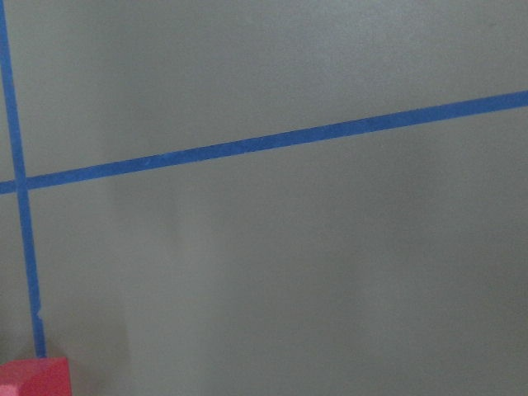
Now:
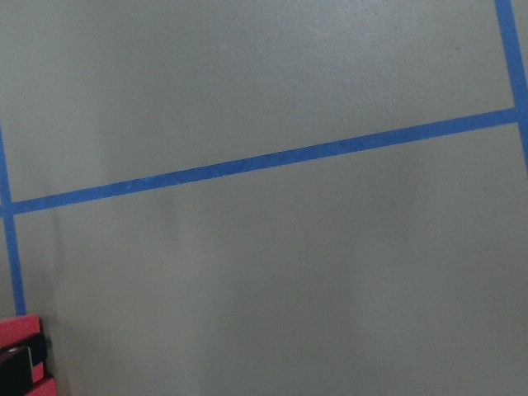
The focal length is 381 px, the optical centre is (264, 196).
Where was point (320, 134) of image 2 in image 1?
[347, 111]
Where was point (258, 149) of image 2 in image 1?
[282, 126]
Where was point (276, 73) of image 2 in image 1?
[302, 48]
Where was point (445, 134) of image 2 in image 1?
[476, 113]
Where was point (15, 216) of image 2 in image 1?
[29, 191]
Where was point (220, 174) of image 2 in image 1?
[242, 151]
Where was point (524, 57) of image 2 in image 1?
out of view
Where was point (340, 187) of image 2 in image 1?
[366, 166]
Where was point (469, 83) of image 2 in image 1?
[502, 61]
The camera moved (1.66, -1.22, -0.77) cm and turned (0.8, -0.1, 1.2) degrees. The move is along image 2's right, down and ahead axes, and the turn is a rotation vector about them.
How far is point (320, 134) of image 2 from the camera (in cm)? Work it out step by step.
In image 1: (347, 111)
Lens distortion: small
Corrected for the turn = (347, 111) rotated by (-0.8, 0.1, -1.2) degrees = (346, 115)
Disparity in x = 346 - 320 = 26 px
Pixels from centre = 346 - 264 = 82 px
Depth = (focal length * move right - pixels from centre * move ahead) / disparity = (381 * 1.66 - 82 * (-0.77)) / 26 = (632.46 - (-63.14)) / 26 = 695.6 / 26 = 26.8 cm
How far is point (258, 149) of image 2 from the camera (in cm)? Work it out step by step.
In image 1: (282, 126)
Lens distortion: small
Corrected for the turn = (282, 126) rotated by (-0.8, 0.1, -1.2) degrees = (281, 131)
Disparity in x = 281 - 258 = 23 px
Pixels from centre = 281 - 264 = 17 px
Depth = (focal length * move right - pixels from centre * move ahead) / disparity = (381 * 1.66 - 17 * (-0.77)) / 23 = (632.46 - (-13.09)) / 23 = 645.55 / 23 = 28.1 cm
